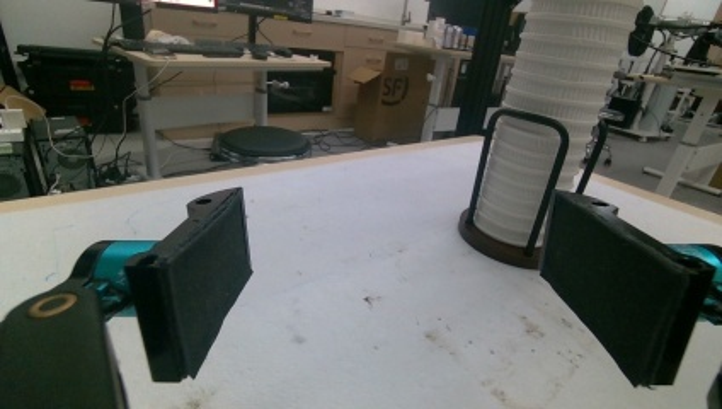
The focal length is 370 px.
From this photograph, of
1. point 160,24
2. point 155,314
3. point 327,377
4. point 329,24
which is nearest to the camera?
point 155,314

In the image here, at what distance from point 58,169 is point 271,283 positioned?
1.484 m

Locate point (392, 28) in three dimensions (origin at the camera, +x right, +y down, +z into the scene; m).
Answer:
(0.257, -1.377, 2.906)

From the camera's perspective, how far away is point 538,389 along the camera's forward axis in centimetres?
21.1

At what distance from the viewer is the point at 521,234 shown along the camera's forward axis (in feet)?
1.075

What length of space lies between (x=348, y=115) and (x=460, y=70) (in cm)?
98.6

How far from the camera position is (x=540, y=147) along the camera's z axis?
297 millimetres

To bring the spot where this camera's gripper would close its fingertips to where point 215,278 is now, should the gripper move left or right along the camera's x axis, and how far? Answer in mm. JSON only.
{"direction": "left", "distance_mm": 42}

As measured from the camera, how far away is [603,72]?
0.899 ft

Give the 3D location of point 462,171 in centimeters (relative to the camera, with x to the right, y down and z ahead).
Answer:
(15.1, -4.6, 54.4)

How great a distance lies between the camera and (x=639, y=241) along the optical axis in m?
0.071

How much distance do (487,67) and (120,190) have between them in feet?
4.503

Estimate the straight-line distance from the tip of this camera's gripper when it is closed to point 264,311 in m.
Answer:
0.163

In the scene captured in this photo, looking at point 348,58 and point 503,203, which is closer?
point 503,203

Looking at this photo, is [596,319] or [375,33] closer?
[596,319]

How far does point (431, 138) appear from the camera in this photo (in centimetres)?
239.4

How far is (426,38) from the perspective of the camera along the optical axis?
7.366 ft

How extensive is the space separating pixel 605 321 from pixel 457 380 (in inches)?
6.01

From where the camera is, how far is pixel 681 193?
8.393 ft

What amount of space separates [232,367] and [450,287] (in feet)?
0.548

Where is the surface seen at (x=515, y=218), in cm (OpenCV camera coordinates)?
(13.7, 1.5, 32.6)

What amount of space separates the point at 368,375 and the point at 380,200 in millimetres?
237

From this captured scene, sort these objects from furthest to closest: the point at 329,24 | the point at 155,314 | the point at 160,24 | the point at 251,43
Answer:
1. the point at 329,24
2. the point at 160,24
3. the point at 251,43
4. the point at 155,314

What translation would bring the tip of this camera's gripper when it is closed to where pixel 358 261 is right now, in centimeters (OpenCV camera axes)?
(-1.2, 4.2, 19.3)

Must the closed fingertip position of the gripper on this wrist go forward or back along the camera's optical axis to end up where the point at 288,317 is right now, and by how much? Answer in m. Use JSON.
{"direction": "forward", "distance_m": 0.127}

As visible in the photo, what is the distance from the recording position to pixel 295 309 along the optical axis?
0.810 feet

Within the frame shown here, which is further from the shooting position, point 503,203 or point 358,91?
point 358,91
